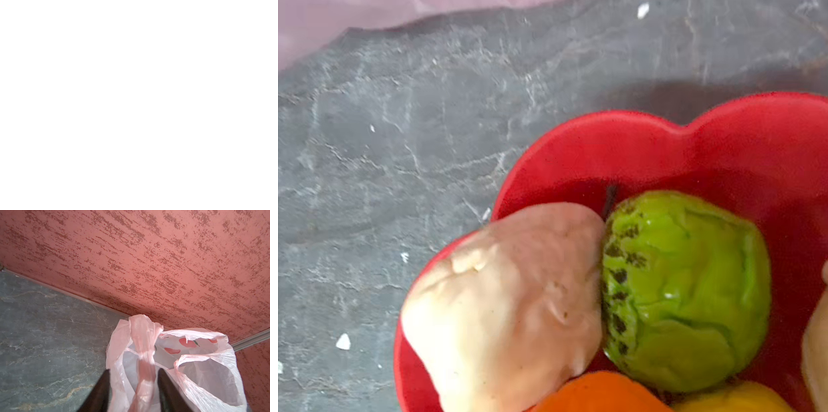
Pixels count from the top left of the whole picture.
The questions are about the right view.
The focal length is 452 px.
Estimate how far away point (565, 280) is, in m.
0.158
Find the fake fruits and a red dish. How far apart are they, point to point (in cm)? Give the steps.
Fake fruits: pixel (685, 293), depth ≈ 15.1 cm
Red dish: pixel (789, 133), depth ≈ 17.2 cm
Offset across the image ≈ 7.1 cm
Depth offset = 17.2 - 15.1 = 2.1 cm
Distance = sqrt(offset across the image^2 + depth offset^2) = sqrt(7.1^2 + 2.1^2) = 7.4 cm
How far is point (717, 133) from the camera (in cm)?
17.7
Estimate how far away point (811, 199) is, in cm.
18.1
